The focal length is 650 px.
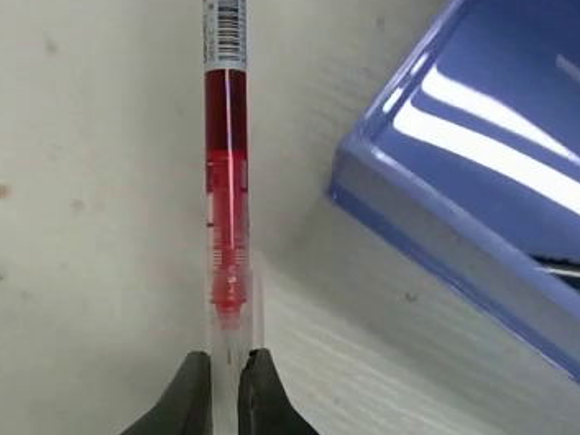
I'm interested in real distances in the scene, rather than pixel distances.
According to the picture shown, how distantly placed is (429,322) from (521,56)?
83mm

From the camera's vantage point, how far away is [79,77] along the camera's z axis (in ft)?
0.66

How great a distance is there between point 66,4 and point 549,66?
0.15m

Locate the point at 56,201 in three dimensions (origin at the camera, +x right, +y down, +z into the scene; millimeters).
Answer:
(-71, -5, 196)

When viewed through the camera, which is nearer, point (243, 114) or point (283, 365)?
point (243, 114)

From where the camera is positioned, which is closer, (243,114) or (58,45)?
(243,114)

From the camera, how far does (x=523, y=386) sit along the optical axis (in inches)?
7.53

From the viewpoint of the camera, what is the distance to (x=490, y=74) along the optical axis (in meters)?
0.20

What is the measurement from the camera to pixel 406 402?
190mm

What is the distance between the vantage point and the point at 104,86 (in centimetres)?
19.9

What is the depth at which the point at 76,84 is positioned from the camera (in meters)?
0.20

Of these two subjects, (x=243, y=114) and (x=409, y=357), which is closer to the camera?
(x=243, y=114)

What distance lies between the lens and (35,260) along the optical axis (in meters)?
0.19

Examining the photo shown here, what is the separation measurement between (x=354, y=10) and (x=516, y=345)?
4.37 inches

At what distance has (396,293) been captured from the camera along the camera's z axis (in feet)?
0.64

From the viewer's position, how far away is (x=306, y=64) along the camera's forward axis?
20.1 cm

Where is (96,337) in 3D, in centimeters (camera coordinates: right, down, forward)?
(-5.9, 3.6, 19.2)

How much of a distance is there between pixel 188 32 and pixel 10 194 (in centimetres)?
7.3

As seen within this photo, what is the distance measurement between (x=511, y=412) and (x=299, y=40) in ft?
0.42

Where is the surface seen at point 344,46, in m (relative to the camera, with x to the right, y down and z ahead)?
(0.016, -0.051, 0.201)

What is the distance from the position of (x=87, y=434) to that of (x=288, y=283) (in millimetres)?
76
